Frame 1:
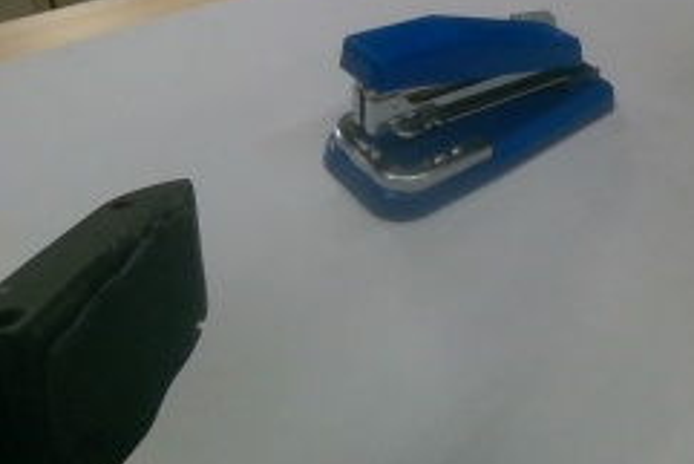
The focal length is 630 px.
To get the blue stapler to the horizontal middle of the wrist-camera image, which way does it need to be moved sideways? left
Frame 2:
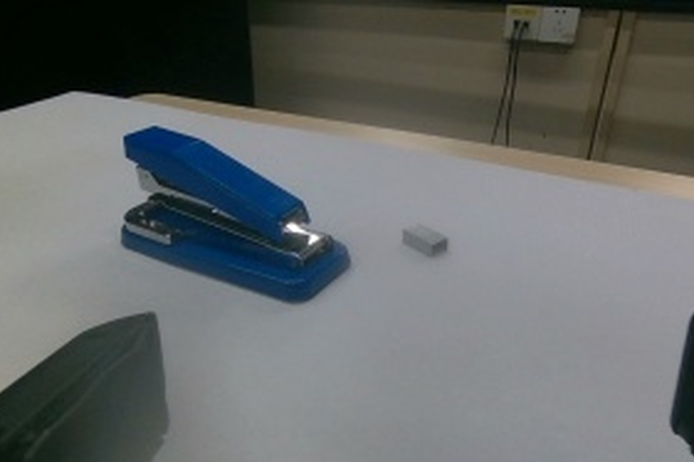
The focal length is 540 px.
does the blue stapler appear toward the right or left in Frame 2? left
